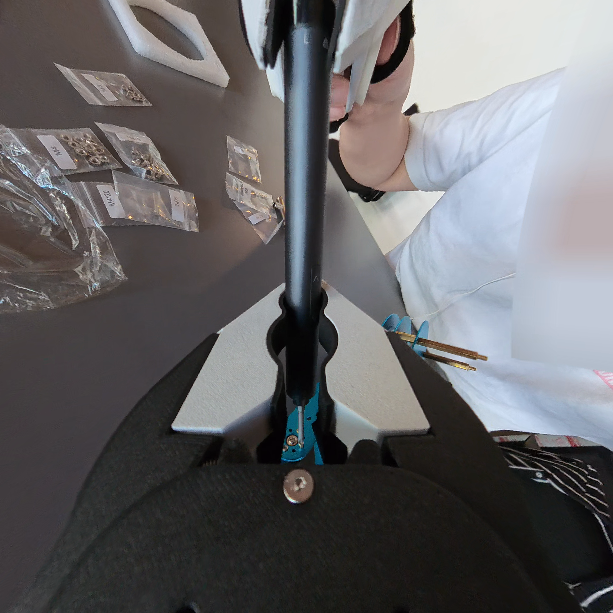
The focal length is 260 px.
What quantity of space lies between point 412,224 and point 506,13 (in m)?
1.31

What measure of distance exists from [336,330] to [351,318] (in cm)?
1.0

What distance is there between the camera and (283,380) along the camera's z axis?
7.9 cm

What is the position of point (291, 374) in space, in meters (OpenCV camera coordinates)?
(-0.008, 0.033, 0.127)

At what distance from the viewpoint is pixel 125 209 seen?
201 millimetres

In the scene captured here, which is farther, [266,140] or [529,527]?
[266,140]

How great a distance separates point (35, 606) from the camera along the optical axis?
0.04 m

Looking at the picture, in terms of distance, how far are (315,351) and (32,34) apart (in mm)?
362

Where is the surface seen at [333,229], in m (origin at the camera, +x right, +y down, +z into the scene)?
(0.041, -0.115, 0.385)

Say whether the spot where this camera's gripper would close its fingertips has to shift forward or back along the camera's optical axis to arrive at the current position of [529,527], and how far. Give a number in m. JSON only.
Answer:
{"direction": "back", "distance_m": 0.104}

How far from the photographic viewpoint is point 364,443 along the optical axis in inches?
2.37

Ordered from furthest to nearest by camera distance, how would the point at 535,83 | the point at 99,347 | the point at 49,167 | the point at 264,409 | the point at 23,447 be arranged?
the point at 535,83 > the point at 49,167 > the point at 99,347 > the point at 23,447 > the point at 264,409

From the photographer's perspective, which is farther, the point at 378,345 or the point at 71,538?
the point at 378,345

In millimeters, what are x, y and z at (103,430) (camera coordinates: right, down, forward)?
(-114, 70, 144)

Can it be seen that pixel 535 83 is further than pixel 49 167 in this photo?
Yes

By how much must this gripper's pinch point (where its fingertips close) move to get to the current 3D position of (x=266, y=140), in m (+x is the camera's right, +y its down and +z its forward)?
(-0.059, -0.230, 0.225)

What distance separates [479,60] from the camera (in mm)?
1734

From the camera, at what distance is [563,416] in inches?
11.25

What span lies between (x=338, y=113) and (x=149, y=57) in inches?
10.77

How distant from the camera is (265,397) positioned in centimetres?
7.2

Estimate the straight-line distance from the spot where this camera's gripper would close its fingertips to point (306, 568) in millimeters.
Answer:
125

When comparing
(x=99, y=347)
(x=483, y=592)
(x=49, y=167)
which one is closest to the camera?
(x=483, y=592)

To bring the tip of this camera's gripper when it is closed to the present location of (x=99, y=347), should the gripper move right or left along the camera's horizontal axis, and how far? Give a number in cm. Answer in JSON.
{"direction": "left", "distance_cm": 12.7}

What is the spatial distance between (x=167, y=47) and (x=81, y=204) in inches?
10.30

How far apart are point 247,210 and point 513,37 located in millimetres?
2440

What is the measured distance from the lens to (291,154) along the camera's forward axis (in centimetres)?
8.8

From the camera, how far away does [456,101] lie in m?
1.90
